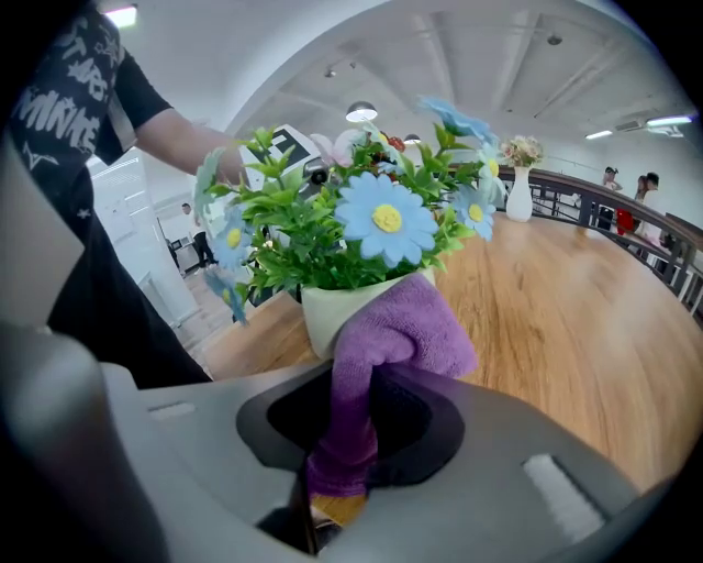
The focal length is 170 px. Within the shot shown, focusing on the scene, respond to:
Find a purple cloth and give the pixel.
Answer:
[390,335]

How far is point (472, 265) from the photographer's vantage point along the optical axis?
25.1 cm

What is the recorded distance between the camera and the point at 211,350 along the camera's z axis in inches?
6.37

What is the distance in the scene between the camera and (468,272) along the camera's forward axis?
0.236m

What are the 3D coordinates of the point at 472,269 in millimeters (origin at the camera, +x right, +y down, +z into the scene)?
(196, -13, 240)

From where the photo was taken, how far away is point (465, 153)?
4.070 meters

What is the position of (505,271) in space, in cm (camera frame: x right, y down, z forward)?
(25.3, -1.2, 21.9)

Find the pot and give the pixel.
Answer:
[325,312]

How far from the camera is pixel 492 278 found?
20.9 centimetres

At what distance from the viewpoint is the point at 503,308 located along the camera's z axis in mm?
158

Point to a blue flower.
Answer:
(380, 220)

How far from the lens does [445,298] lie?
194mm

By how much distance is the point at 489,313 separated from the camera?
0.157 metres

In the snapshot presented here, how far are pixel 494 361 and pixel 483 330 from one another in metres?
0.037
